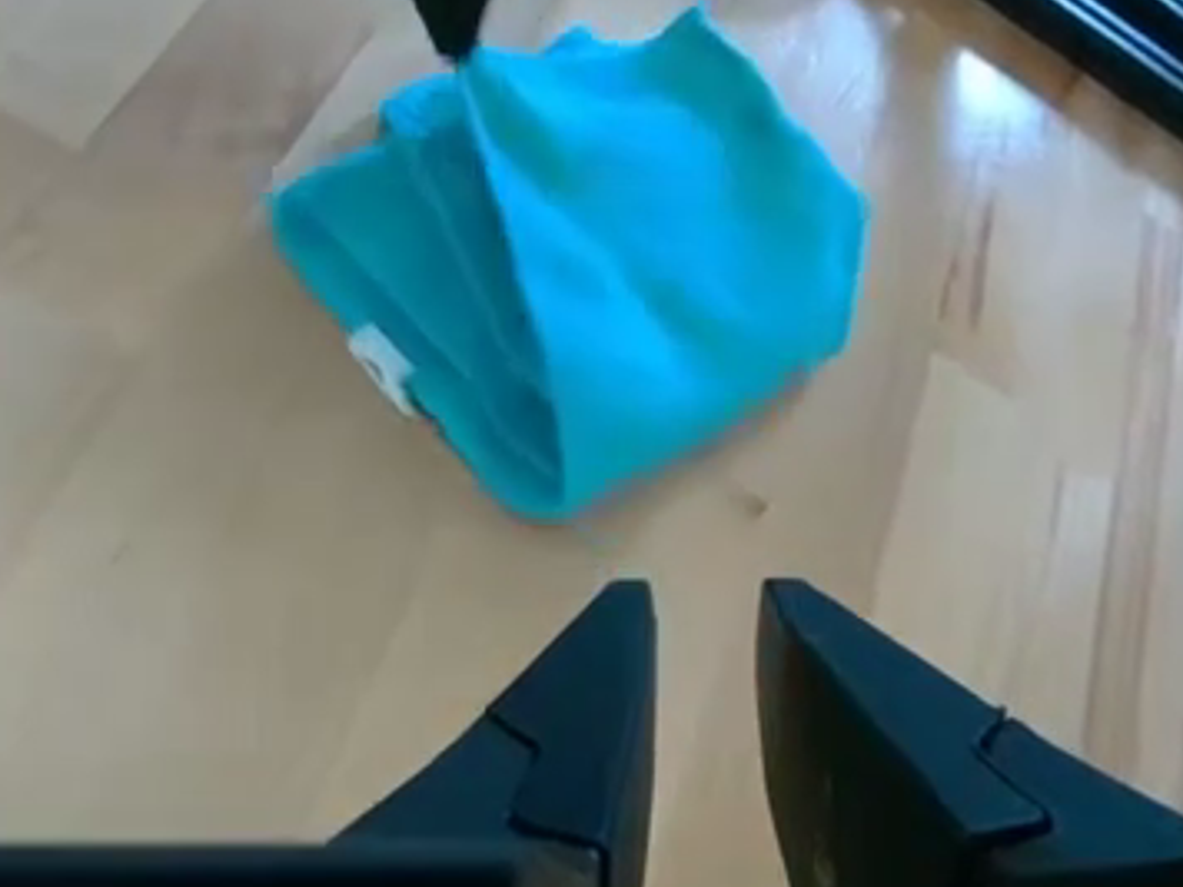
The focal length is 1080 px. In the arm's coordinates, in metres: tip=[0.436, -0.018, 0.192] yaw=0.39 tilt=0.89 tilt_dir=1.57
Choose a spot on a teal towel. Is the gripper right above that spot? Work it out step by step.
Teal towel: pixel (586, 230)
Where the gripper would land: (322, 843)
Gap right in the picture ≈ 0.056 m
Gap up in the picture ≈ 0.180 m
Picture right, in the arm's axes = (cos(yaw), sin(yaw)) = (cos(0.39), sin(0.39)) = (0.925, 0.380)
Picture up, in the arm's axes = (-sin(yaw), cos(yaw)) = (-0.380, 0.925)
Move = gap right × picture right + gap up × picture up = 0.056 × (0.925, 0.380) + 0.180 × (-0.380, 0.925) = (-0.017, 0.188) m
Goal = tip + move = (0.436, -0.018) + (-0.017, 0.188) = (0.419, 0.170) m
Length of the move = √((-0.017)² + 0.188²) = 0.189 m
Lined up (within 0.02 m)? 0.189 ≥ 0.02, so no
